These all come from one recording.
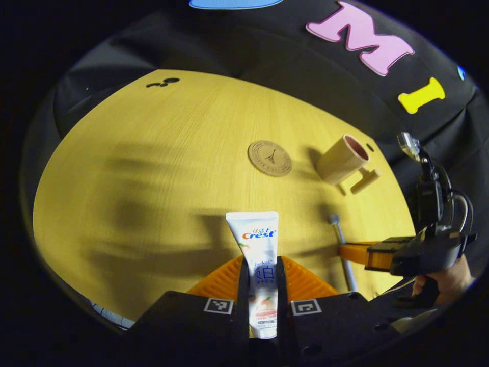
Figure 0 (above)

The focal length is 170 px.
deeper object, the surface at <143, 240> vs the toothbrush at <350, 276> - the toothbrush at <350, 276>
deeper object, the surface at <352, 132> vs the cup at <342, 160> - the surface at <352, 132>
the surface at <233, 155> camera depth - 29.0 centimeters
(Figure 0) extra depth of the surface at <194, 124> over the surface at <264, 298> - 20.1 centimeters
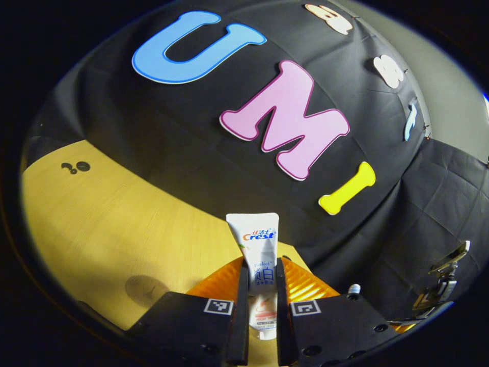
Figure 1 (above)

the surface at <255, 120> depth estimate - 41.9 centimeters
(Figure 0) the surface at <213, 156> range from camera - 27.5 centimeters
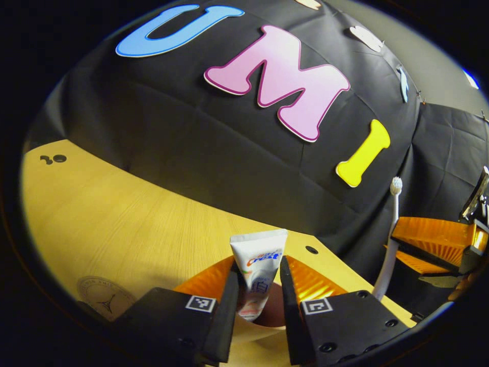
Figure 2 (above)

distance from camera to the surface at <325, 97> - 36.7 centimeters
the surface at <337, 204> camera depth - 56.7 centimeters
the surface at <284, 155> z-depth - 43.2 centimeters
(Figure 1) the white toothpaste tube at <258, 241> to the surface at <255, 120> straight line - 39.3 centimeters
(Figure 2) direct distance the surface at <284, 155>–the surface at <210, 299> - 41.9 centimeters
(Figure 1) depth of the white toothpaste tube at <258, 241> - 11.2 centimeters
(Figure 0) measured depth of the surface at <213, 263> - 17.7 centimeters
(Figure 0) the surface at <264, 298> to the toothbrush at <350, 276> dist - 21.0 centimeters
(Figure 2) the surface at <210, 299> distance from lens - 6.6 centimeters
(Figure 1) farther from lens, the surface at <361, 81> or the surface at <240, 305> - the surface at <361, 81>
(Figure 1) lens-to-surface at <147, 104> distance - 34.3 centimeters
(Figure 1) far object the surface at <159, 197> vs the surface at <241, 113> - the surface at <159, 197>
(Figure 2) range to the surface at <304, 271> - 10.0 centimeters
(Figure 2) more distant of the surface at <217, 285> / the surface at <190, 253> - the surface at <190, 253>
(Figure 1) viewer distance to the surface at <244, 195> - 56.1 centimeters
